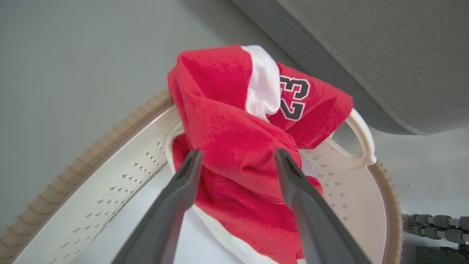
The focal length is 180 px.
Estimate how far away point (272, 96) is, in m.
0.13
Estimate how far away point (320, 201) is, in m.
0.07
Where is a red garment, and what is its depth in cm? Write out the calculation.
Pixel: (256, 208)
Edge pixels: (218, 221), (270, 58)
Apparent size = √((270 - 218)² + (221 - 58)²) = 171 px
True size ≈ 14.6 cm
Depth = focal length · true size / apparent size = 180 · 14.6 / 171 = 15.4 cm
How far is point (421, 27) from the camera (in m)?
0.17
